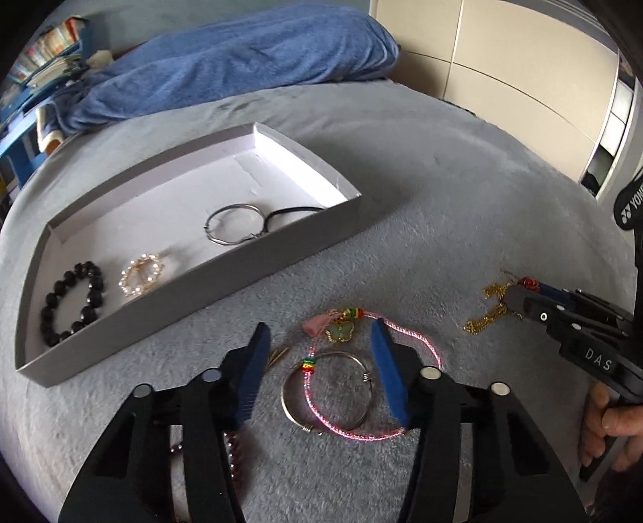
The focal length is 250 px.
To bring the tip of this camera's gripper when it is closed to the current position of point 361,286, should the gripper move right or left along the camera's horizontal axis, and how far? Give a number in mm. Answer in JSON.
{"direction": "right", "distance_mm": 26}

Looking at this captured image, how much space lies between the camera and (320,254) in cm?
17.2

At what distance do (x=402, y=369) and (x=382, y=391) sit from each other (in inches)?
1.81

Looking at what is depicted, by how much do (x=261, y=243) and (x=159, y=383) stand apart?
0.331ft

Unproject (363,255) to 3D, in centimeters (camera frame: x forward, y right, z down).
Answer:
(17.4, 3.0, -0.7)

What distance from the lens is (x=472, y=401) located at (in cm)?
6.3

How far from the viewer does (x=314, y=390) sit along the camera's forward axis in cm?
11.4

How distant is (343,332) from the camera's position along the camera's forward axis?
0.134 metres

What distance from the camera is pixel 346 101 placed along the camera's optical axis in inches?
18.80

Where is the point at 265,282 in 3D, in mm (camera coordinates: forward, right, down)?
(155, -36, 11)

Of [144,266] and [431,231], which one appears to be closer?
[144,266]

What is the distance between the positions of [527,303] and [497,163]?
32.3cm

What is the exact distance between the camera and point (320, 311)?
0.143m

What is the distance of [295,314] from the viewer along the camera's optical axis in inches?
5.59

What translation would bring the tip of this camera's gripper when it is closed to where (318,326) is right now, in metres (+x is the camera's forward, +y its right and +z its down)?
(0.004, -0.001, -0.001)

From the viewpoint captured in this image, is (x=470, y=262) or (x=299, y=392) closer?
(x=299, y=392)

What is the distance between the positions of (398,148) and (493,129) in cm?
41.1

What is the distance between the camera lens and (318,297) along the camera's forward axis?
150 mm

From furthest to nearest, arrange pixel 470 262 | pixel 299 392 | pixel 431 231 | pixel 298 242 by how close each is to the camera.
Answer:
pixel 431 231
pixel 470 262
pixel 298 242
pixel 299 392

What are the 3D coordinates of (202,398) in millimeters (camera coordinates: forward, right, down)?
(61, -36, 41)

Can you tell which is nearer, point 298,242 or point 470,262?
point 298,242

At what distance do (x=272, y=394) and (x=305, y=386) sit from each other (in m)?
0.017

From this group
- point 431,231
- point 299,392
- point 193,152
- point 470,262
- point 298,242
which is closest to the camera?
point 299,392

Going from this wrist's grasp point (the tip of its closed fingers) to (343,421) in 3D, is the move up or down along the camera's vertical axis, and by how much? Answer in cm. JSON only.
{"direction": "down", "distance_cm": 4.1}

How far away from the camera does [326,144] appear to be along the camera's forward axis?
11.82 inches

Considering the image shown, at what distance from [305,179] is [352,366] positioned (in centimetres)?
16.1

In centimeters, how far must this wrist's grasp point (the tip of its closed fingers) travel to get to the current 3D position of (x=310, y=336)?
0.8
